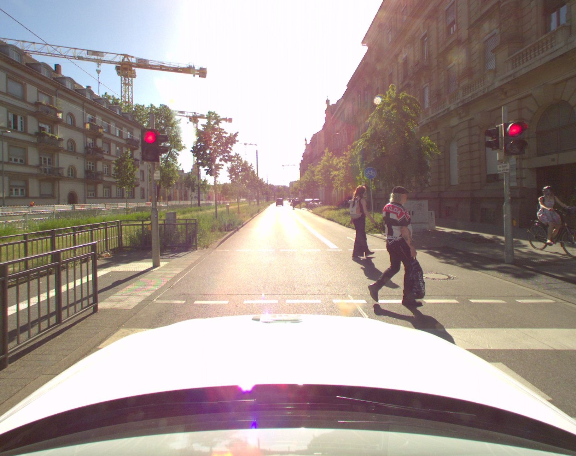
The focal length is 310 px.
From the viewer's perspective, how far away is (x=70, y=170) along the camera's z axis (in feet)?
117

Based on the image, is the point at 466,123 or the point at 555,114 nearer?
the point at 555,114

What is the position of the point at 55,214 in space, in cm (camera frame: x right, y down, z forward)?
(-1469, -83, 1850)

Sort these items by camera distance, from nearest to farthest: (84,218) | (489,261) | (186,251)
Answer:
(489,261) < (186,251) < (84,218)

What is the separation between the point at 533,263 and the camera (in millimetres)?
7188

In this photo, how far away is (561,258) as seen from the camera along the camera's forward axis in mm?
7555

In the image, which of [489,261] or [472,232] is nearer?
[489,261]

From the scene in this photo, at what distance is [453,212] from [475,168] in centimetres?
339

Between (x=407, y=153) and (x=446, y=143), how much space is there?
6.10 meters

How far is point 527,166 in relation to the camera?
13326 mm

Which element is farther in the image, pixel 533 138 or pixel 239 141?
pixel 239 141

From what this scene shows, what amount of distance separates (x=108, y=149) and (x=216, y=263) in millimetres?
45219

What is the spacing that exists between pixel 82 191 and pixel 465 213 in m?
41.3

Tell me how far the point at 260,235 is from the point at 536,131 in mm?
12301

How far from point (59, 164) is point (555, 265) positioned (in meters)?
42.1

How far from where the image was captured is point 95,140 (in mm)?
39720

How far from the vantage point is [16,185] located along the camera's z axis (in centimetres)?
2789

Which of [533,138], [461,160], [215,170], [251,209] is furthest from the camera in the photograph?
[251,209]

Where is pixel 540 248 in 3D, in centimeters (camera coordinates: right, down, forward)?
(692, 52, 892)

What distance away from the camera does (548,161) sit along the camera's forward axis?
1232cm

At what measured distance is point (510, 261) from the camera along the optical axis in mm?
7451

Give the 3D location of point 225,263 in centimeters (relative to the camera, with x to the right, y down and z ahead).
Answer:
(-157, 84, 760)

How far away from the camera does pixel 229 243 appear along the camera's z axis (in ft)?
36.0
